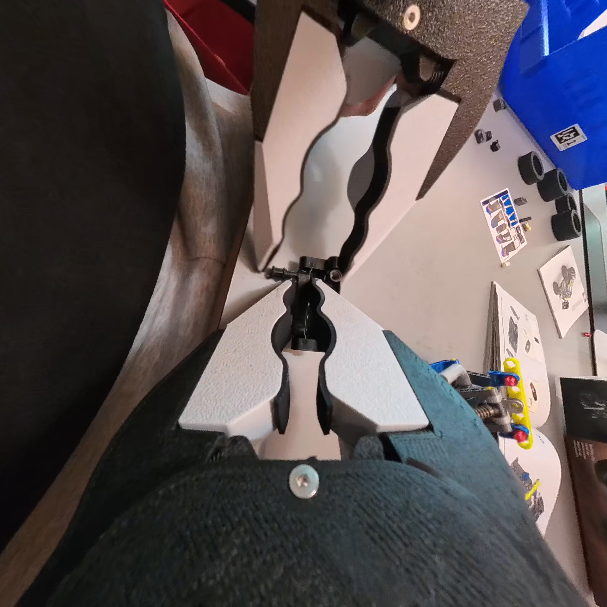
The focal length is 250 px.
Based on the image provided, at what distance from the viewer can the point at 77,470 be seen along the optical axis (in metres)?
0.113

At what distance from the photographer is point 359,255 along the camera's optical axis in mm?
142

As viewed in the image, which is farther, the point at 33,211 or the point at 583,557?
the point at 583,557

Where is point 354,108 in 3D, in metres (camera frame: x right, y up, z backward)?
(0.029, 0.111, -0.144)

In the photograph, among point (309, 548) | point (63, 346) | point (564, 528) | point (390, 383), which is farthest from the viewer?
point (564, 528)

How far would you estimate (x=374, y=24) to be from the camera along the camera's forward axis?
9.0cm

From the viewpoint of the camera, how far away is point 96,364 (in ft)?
0.361

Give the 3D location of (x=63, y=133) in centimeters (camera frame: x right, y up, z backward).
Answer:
(-8.5, 6.0, -9.0)

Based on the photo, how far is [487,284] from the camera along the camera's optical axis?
0.914 feet

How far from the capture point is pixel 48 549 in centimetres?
10.7

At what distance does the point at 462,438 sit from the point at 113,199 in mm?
147

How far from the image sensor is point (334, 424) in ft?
0.241

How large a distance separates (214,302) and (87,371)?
0.075 m

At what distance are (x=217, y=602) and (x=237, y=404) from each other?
0.035m

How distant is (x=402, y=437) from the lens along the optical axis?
6.1 cm

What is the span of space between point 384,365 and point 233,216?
0.160 metres

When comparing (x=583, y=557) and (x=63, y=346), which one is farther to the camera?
(x=583, y=557)

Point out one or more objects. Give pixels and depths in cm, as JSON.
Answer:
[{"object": "blue bin", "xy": [558, 98], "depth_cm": 34.4}, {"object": "sticker sheet", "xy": [504, 226], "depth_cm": 31.5}, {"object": "thin black pin", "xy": [277, 272], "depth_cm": 15.3}]
